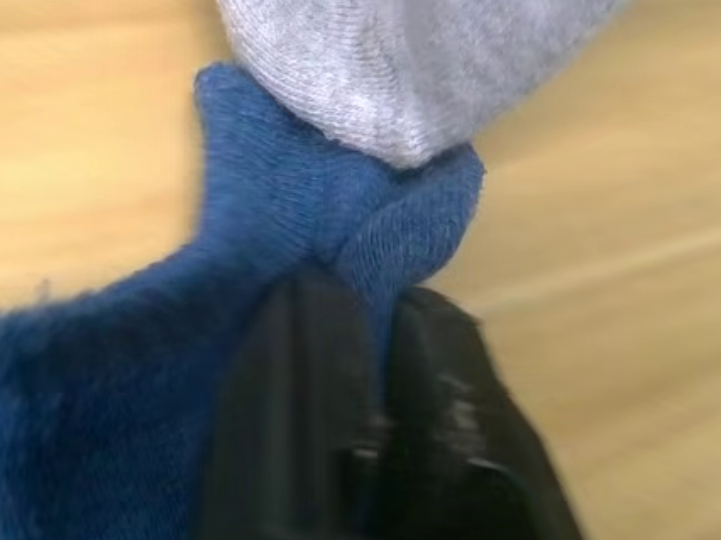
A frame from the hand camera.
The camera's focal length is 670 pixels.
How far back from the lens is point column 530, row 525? approx. 6.3 centimetres
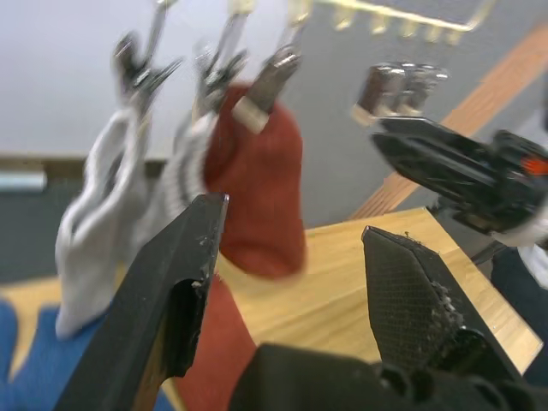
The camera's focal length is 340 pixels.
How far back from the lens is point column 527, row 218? approx. 18.6 centimetres
